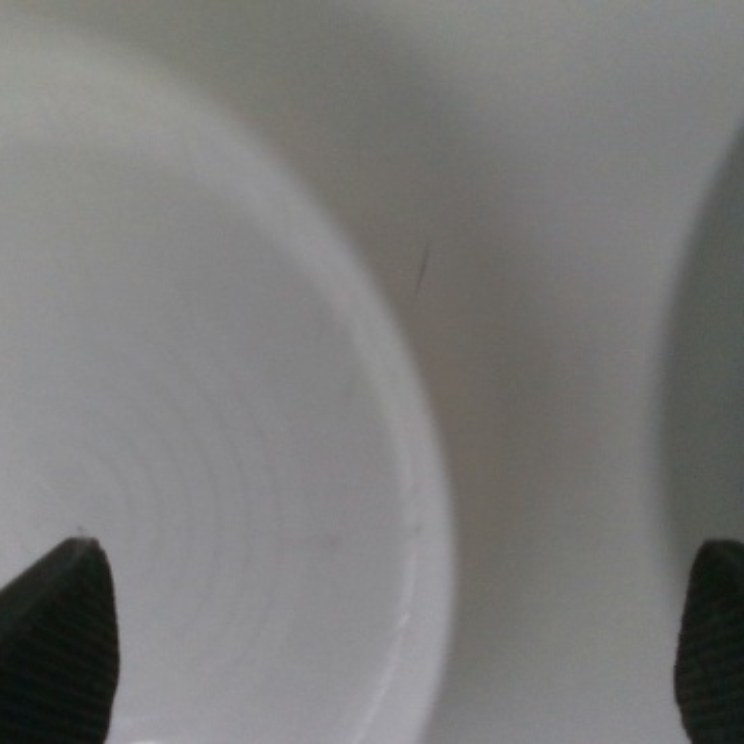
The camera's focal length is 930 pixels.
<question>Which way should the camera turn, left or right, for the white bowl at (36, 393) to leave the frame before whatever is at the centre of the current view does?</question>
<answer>right</answer>
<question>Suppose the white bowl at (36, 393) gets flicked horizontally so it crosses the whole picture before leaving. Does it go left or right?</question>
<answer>right</answer>
